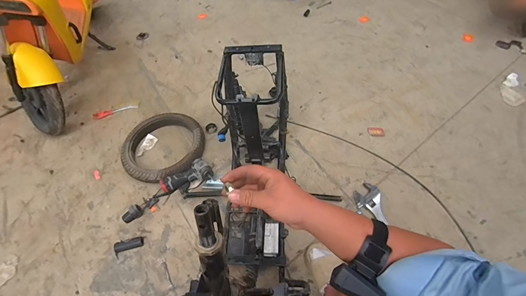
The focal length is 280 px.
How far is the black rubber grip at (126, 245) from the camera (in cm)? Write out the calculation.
Opposite edges: (113, 249), (144, 239)
True span parallel to the image plane ≈ 11.6 cm
Span in the image = sqrt((144 - 113)^2 + (249 - 239)^2) = 33 px
Distance from the camera = focal length * true span / span in the image = 280 * 11.6 / 33 = 98.4 cm
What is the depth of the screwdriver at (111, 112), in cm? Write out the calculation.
Opposite edges: (93, 118), (137, 105)
True span parallel to the image plane ≈ 23.7 cm
Span in the image = sqrt((137 - 93)^2 + (118 - 105)^2) = 46 px
Distance from the camera = focal length * true span / span in the image = 280 * 23.7 / 46 = 144.3 cm
